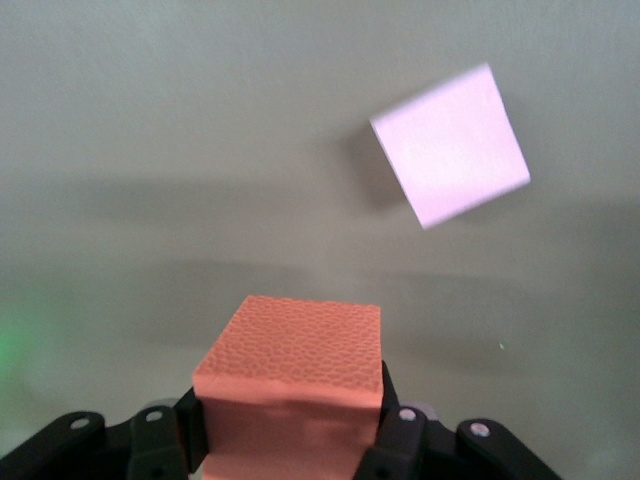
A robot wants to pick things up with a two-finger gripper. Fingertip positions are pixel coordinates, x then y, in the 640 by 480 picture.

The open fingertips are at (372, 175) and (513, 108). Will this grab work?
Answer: Yes

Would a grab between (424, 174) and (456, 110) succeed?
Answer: No

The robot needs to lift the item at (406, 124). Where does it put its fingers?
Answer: [[376, 176], [510, 110]]

